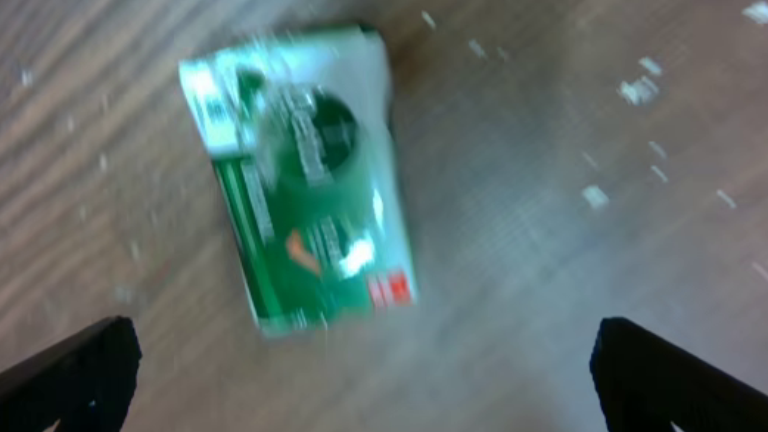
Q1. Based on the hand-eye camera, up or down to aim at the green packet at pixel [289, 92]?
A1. up

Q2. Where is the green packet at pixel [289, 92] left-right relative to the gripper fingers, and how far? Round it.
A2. 0.02 m left

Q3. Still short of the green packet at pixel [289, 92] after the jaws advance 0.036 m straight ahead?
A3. yes

